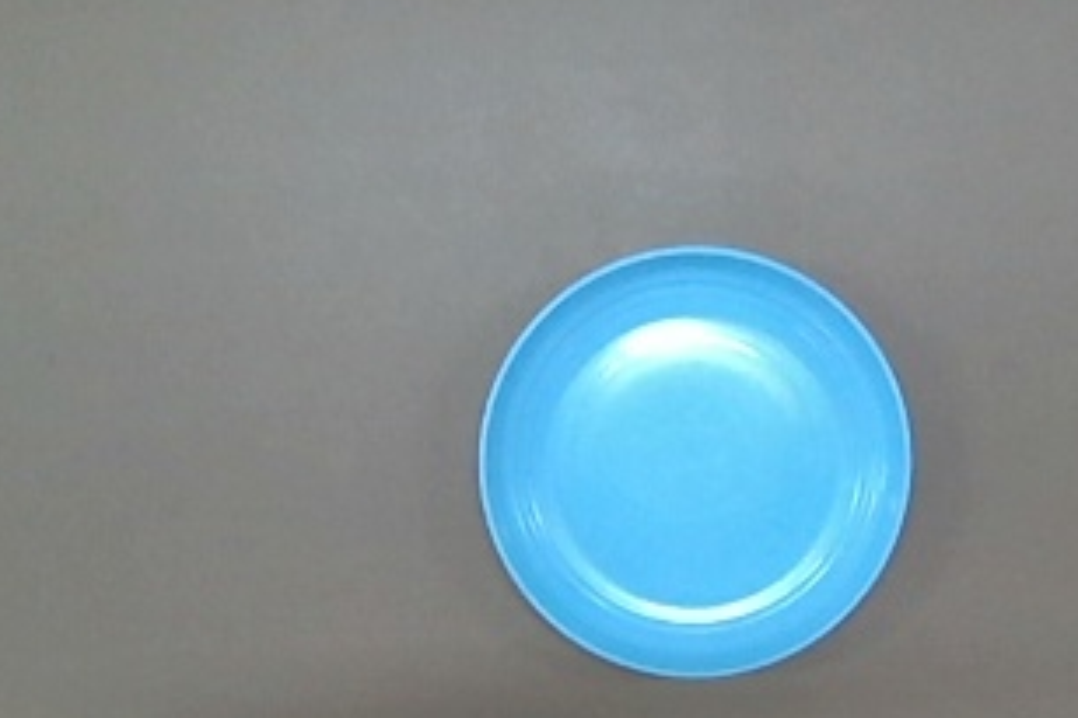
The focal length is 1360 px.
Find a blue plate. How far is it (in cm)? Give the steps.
Position in the image: (698, 436)
Edge pixels: (544, 614), (846, 312)
Span in the image = sqrt((846 - 544)^2 + (614 - 312)^2) = 427 px
True span ≈ 19.7 cm
Depth = focal length * true span / span in the image = 1360 * 19.7 / 427 = 62.7 cm
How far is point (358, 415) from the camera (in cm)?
64.0
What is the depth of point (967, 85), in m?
0.629
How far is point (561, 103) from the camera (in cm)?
62.4
